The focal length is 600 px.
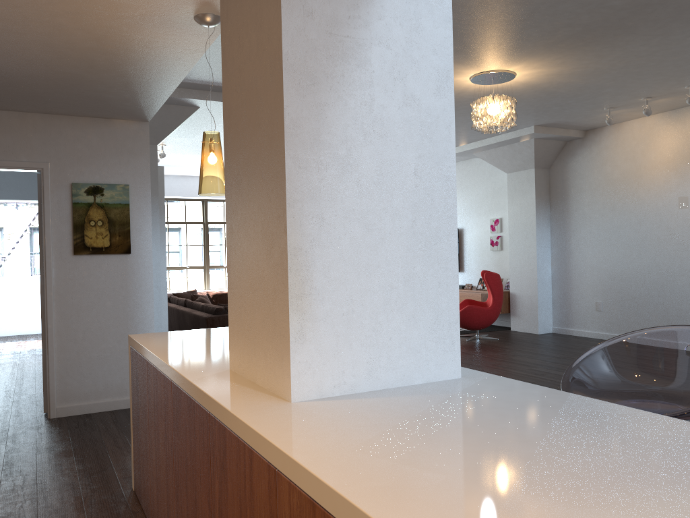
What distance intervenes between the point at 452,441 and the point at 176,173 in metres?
11.3

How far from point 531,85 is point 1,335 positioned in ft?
31.9

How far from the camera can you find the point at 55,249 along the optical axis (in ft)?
16.2

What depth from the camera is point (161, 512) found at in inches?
101

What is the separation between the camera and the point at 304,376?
1701 mm

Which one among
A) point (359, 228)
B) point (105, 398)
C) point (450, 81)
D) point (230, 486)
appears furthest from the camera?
point (105, 398)

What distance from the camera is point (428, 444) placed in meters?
1.28

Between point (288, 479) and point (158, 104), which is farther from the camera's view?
point (158, 104)

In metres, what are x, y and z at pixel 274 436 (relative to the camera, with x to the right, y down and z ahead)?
(-0.16, 0.41, 1.37)

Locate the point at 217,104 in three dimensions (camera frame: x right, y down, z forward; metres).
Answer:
(-1.34, -1.63, 6.31)

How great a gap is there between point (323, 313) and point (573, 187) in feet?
26.3

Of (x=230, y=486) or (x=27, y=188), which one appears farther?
(x=27, y=188)

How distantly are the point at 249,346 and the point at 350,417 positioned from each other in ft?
1.96

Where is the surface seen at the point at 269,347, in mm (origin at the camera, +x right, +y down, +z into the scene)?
(-233, 272, 1833)

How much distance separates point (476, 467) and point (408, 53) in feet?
4.19

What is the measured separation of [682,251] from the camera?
7.41 meters

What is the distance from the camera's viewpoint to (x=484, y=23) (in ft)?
14.7

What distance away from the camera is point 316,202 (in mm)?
1723

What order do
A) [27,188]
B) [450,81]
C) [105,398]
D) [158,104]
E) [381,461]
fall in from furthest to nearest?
[27,188], [105,398], [158,104], [450,81], [381,461]

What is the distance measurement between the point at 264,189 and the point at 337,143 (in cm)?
27

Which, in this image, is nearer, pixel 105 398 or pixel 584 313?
pixel 105 398

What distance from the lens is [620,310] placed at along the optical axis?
26.9 feet

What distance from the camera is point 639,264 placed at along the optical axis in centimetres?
794
